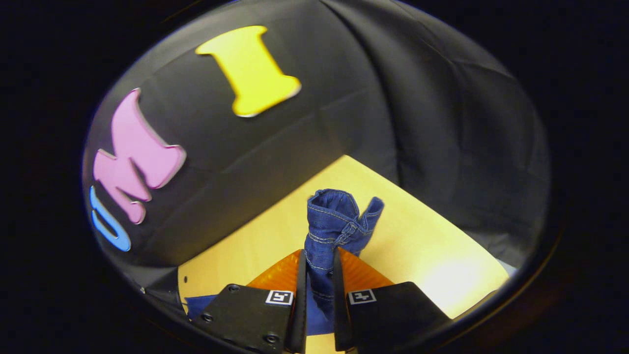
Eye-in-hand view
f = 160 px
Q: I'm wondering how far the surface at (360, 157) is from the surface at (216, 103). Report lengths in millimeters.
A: about 477 mm
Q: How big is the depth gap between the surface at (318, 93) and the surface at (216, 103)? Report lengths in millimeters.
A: about 89 mm
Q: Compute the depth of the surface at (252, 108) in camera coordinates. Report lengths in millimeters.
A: about 279 mm
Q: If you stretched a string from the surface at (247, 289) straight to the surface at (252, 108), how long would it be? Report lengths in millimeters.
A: about 337 mm
